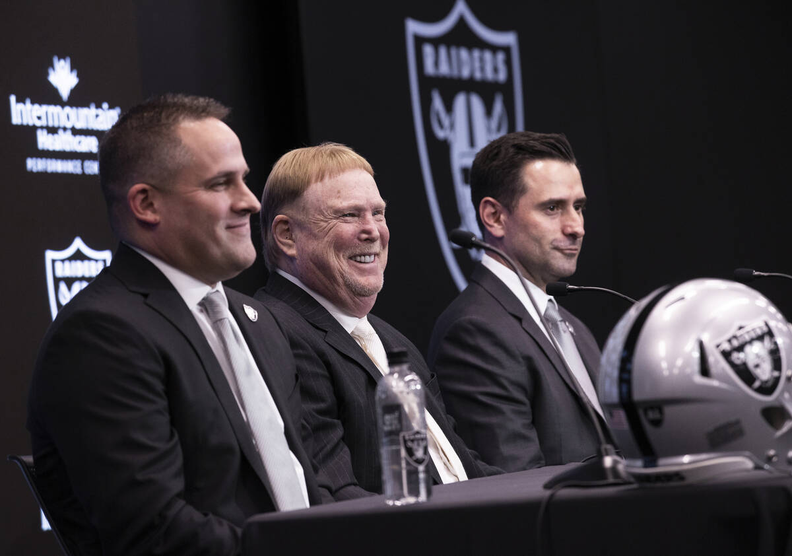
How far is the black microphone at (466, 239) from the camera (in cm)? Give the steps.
Opposite edges: (448, 236), (484, 246)
True size parallel to the image plane ≈ 7.9 cm
Size in the image = √((484 − 448)² + (246 − 236)²) = 37 px
Focal length ≈ 2160 px
Depth = focal length × true size ÷ size in the image = 2160 × 7.9 ÷ 37 = 461.2 cm
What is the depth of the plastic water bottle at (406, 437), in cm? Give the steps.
Opposite edges: (395, 349), (409, 503)
True size parallel to the image plane ≈ 29.0 cm
Size in the image = √((409 − 395)² + (503 − 349)²) = 155 px
Depth = focal length × true size ÷ size in the image = 2160 × 29.0 ÷ 155 = 404.1 cm
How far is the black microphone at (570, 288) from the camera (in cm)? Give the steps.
Opposite edges: (546, 291), (635, 299)
True size parallel to the image plane ≈ 26.7 cm
Size in the image = √((635 − 546)² + (299 − 291)²) = 89 px
Depth = focal length × true size ÷ size in the image = 2160 × 26.7 ÷ 89 = 648.0 cm
